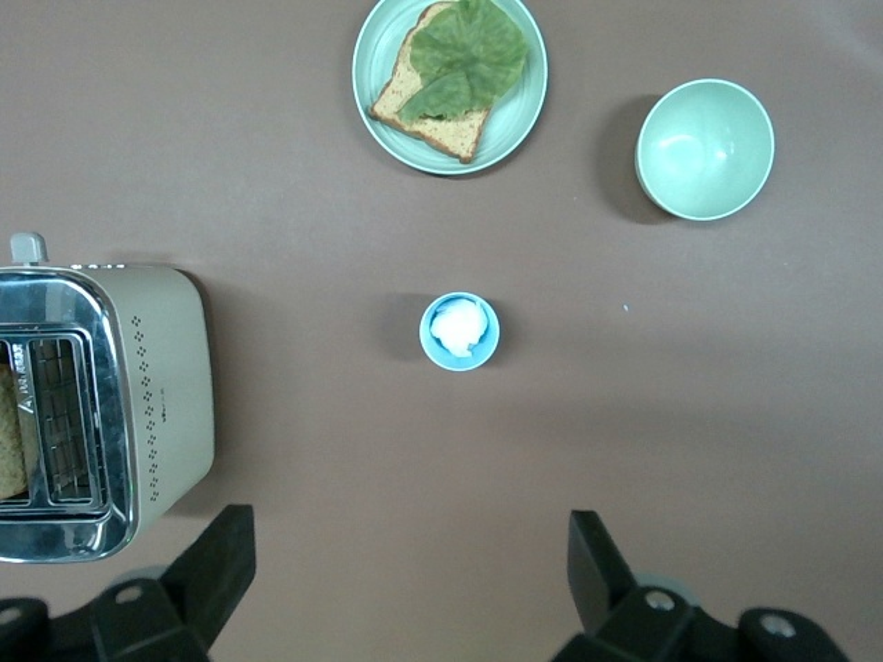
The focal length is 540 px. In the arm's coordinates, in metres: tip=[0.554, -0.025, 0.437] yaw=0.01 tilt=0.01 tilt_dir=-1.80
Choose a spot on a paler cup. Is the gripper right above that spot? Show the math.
Paler cup: at (458, 333)
Going straight down, the gripper lands at: (437, 359)
Offset right in the image ≈ 0.023 m
Offset up in the image ≈ 0.026 m
Image right, in the arm's axes = (cos(yaw), sin(yaw)) = (cos(0.01), sin(0.01)) = (1.000, 0.010)
Image up, in the arm's axes = (-sin(yaw), cos(yaw)) = (-0.010, 1.000)
Move = offset right · image right + offset up · image up = 0.023 · (1.000, 0.010) + 0.026 · (-0.010, 1.000) = (0.023, 0.026) m
New position = tip + move = (0.554, -0.025) + (0.023, 0.026) = (0.577, 0.001) m
Distance to move = √(0.023² + 0.026²) = 0.035 m
Lined up (within 0.02 m)? 0.035 ≥ 0.02, so no
